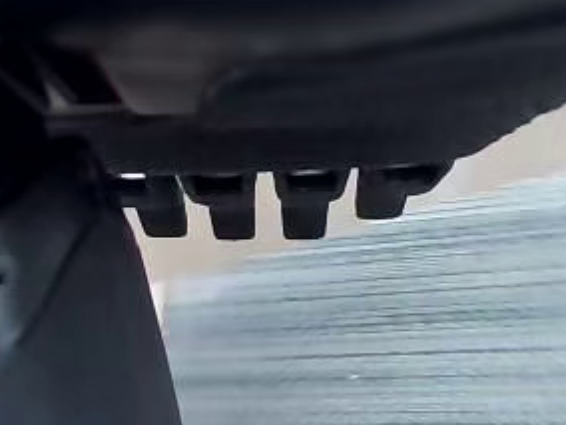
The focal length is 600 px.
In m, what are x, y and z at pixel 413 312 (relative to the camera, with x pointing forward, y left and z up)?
(0.598, -0.131, -0.100)

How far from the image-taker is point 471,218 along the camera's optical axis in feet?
2.032

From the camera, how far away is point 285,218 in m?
0.122

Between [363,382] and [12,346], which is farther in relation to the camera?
[363,382]

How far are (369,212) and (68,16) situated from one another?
8.2 centimetres

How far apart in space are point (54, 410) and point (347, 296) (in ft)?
1.889

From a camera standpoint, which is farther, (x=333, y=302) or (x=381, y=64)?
(x=333, y=302)

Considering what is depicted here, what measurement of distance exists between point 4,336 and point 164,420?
0.090ft

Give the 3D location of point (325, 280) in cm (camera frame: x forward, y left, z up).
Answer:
(63.2, -4.6, -7.2)

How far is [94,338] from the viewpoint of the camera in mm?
62

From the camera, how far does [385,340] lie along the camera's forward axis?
595mm

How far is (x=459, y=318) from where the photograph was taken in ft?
1.920

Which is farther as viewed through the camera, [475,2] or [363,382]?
[363,382]

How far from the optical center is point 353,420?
1.878ft

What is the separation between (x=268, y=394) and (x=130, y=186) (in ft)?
1.810

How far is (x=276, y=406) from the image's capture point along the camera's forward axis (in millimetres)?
596

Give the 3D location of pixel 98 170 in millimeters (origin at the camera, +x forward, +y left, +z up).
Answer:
(68, 21, 5)

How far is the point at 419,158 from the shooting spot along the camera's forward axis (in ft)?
0.265

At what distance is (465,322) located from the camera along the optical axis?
0.583m

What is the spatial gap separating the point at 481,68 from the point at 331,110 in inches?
0.57
